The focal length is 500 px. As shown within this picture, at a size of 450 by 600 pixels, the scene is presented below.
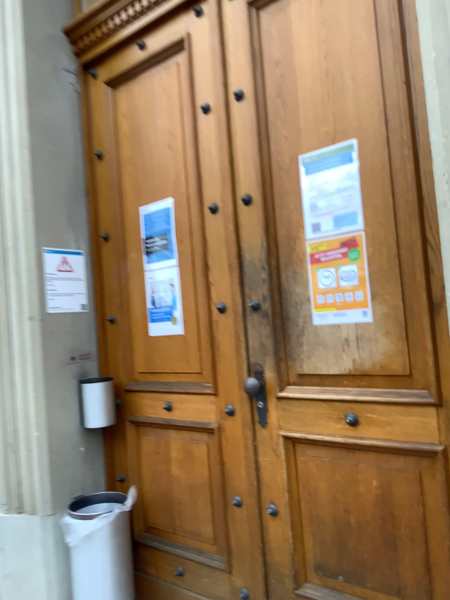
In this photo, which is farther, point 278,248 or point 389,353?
point 278,248

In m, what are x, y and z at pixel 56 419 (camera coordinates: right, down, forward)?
(-0.75, 0.56, 2.21)

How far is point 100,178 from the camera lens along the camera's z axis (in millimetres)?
2451

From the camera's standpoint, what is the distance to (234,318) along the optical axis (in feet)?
6.37

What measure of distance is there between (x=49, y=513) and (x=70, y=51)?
220cm

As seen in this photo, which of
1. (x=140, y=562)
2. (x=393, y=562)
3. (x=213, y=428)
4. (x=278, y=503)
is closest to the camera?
(x=393, y=562)

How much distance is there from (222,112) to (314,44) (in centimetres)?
43

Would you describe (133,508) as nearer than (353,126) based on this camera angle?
No

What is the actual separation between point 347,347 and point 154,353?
36.9 inches

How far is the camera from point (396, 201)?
1.56m

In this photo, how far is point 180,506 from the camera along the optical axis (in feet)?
7.09

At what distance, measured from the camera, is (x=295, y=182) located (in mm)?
1763

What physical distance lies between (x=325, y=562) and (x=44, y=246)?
1.73 meters

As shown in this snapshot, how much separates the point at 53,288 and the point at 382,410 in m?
1.51

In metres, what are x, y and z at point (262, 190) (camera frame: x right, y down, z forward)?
(0.15, -0.39, 1.87)

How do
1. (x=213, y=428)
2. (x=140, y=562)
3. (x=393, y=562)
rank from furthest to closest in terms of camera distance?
(x=140, y=562) → (x=213, y=428) → (x=393, y=562)

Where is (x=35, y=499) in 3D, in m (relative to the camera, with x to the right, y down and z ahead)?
(-0.84, 0.91, 2.19)

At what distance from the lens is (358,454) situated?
163 centimetres

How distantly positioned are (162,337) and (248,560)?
96 centimetres

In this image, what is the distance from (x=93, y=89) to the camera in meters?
2.49

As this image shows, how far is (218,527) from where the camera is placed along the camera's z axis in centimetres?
201

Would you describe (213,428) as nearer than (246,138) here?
No

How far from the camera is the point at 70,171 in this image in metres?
2.41
